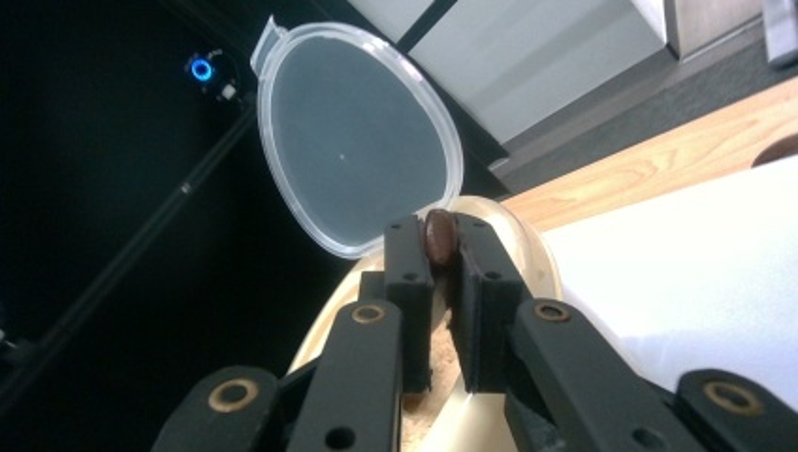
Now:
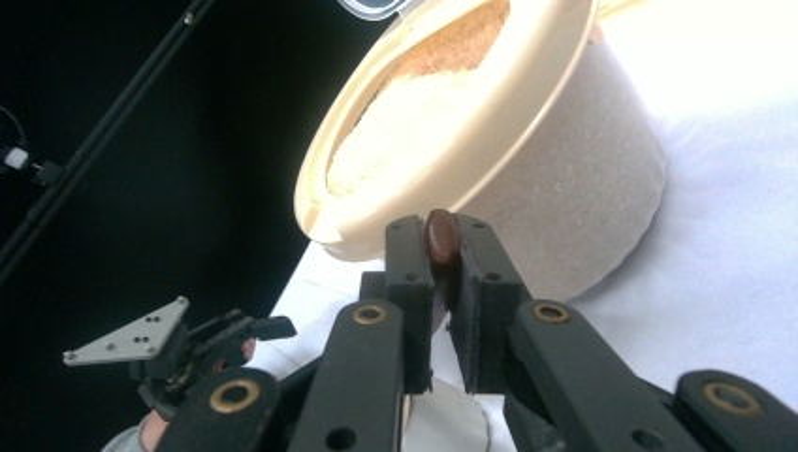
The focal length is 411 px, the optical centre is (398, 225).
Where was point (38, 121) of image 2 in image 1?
[22, 297]
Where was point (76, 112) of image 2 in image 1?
[63, 284]
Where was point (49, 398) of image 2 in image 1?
out of view
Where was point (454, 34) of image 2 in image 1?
hidden
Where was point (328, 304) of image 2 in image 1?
out of view
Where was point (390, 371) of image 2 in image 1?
on the gripper
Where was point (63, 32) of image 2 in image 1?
[64, 210]
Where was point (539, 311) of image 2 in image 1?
on the gripper
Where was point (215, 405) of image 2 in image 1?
on the gripper
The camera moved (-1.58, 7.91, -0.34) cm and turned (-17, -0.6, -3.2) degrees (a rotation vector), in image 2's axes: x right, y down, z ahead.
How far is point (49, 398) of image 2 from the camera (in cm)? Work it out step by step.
In image 1: out of view, so can't triangulate
Estimated depth ≈ 95.8 cm
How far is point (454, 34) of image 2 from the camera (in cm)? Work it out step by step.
In image 1: hidden, so can't triangulate
Estimated depth ≈ 25.6 cm
